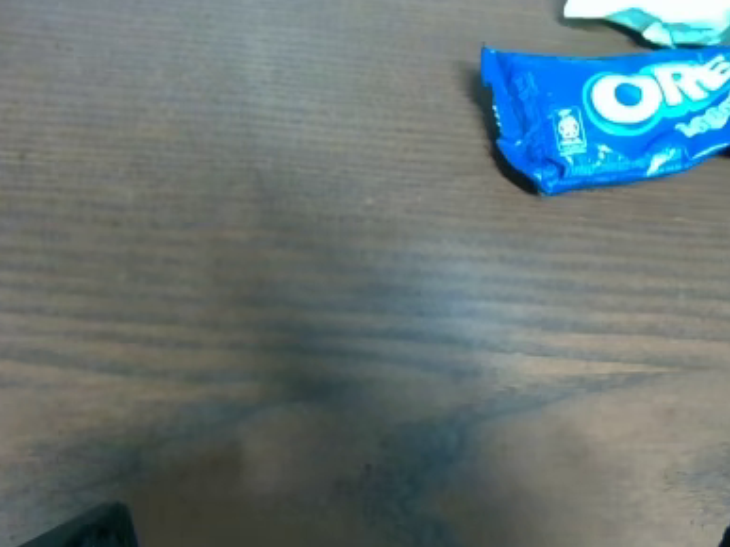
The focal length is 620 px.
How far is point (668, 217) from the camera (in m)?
0.23
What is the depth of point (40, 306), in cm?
17.8
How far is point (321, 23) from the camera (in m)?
0.24
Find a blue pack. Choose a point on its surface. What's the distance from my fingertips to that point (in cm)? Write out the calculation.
Where the fingertips would meet: at (418, 538), depth ≈ 9.5 cm
Blue pack: at (615, 119), depth ≈ 21.7 cm
Ahead = object depth − fingertip depth = 21.7 − 9.5 = 12.2 cm
Right of the fingertips ≈ 6.9 cm
Down from the fingertips ≈ -10.6 cm
Distance = √(ahead² + right² + down²) = √(12.2² + 6.9² + (-10.6)²) = 17.6 cm
